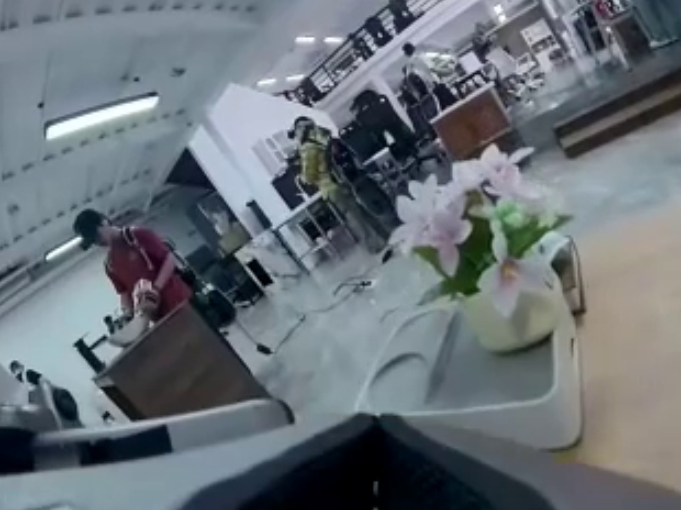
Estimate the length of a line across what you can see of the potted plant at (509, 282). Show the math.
Physical size ≈ 18.4 cm
Edge pixels: (450, 181), (542, 339)
Size in the image = √((542 − 450)² + (339 − 181)²) = 183 px
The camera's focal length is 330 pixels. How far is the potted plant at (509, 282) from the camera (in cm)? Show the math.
Depth = focal length × physical size / size in the image = 330 × 18.4 / 183 = 33.2 cm
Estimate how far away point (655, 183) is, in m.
1.340
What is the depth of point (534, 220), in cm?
28.1
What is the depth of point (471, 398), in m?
0.324
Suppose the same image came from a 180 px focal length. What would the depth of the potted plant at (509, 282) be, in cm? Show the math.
Depth = focal length × physical size / size in the image = 180 × 18.4 / 183 = 18.1 cm
